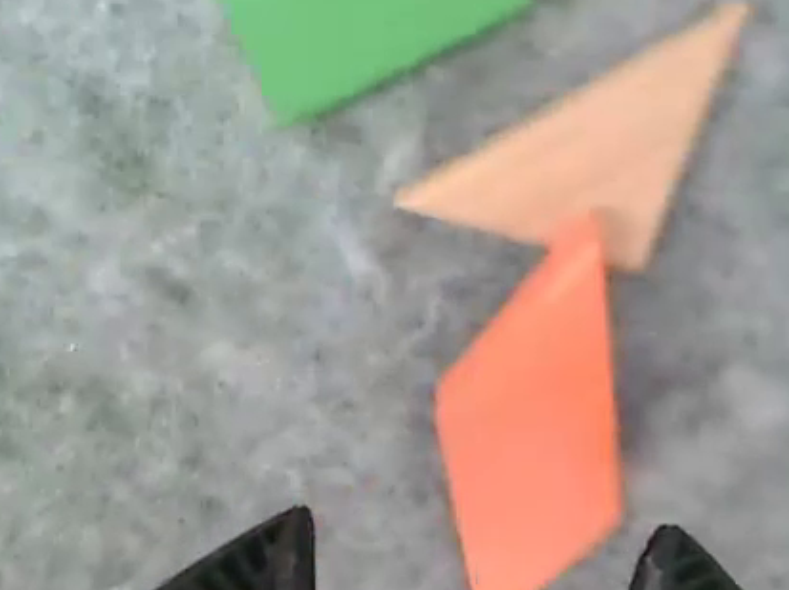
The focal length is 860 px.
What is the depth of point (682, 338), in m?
0.138
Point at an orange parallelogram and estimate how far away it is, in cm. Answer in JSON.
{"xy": [535, 430], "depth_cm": 13.8}
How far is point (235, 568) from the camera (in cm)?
11.4
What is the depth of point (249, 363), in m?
0.145
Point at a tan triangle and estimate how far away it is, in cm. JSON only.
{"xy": [593, 144], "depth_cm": 12.4}
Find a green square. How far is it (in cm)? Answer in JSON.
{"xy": [363, 0], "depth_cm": 11.3}
